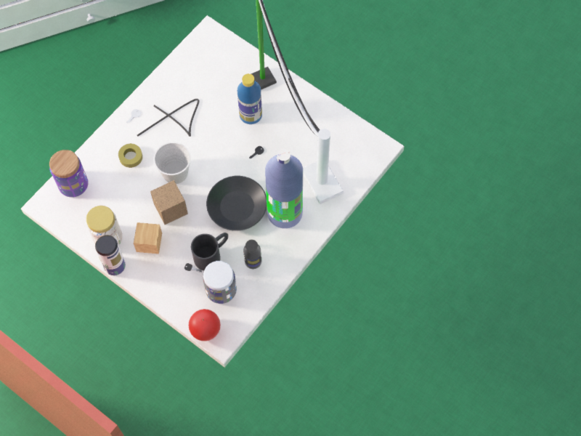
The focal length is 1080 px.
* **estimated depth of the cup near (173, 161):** 2.74 m
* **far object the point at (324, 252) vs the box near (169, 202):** The point at (324, 252)
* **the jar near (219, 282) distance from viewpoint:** 2.50 m
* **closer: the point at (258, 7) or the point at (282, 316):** The point at (258, 7)
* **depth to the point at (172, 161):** 2.74 m
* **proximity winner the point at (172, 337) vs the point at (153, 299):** The point at (153, 299)
